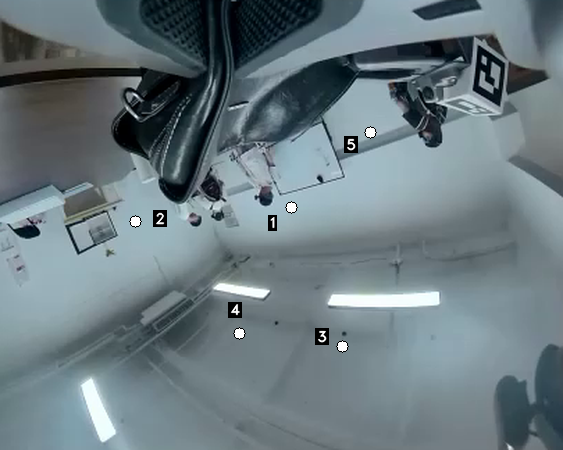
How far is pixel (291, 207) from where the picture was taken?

4.15m

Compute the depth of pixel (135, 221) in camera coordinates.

3.75m

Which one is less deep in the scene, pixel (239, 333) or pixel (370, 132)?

pixel (370, 132)

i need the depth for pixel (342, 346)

2.73m

